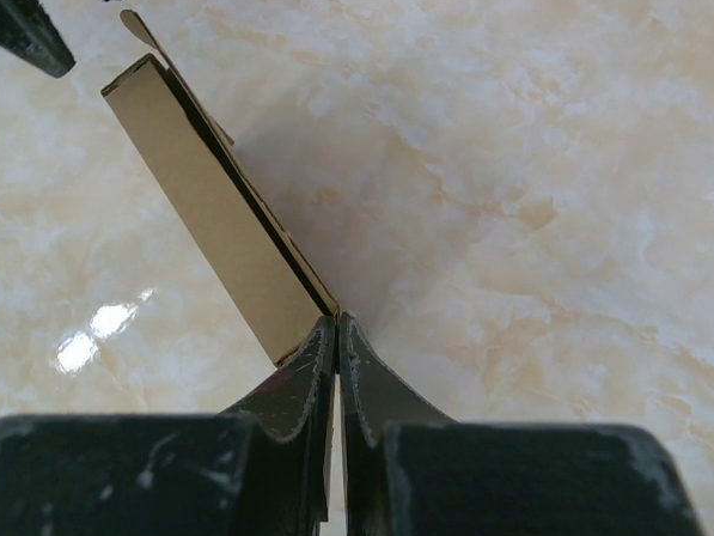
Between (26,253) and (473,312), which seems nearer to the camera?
(473,312)

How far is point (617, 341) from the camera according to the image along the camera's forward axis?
229 millimetres

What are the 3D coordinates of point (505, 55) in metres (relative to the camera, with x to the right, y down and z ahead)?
(0.085, -0.121, 0.266)

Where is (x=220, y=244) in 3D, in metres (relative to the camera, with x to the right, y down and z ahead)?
(-0.047, -0.008, 0.161)

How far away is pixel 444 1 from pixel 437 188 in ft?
0.389

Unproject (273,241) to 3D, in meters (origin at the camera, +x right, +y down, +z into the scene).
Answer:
(-0.028, -0.009, 0.157)

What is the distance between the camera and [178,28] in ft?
0.937

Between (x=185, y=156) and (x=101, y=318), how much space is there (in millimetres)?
130

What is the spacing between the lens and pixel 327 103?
0.267m

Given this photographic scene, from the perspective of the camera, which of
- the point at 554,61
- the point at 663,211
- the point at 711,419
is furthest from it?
the point at 554,61

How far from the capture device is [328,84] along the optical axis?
0.270 metres

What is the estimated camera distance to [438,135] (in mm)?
259

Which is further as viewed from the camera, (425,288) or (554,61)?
(554,61)

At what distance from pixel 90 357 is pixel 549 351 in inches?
9.32

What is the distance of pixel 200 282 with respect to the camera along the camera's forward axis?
0.820 ft

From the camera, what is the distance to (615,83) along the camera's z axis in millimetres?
258

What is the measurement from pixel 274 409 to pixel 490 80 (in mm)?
243

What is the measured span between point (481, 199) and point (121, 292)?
0.200m

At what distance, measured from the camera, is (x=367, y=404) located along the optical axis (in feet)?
0.268

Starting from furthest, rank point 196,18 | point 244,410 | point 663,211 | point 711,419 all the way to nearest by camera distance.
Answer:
point 196,18, point 663,211, point 711,419, point 244,410

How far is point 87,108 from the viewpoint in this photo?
0.278m

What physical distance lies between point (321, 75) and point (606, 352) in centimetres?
21.4

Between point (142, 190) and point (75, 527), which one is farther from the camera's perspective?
point (142, 190)
